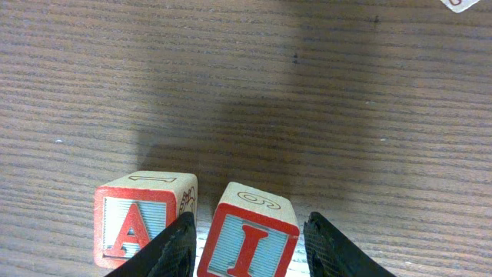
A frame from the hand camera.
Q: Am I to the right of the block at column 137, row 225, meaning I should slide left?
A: yes
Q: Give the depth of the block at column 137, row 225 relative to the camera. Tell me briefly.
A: The distance from the camera to the block at column 137, row 225 is 88 mm.
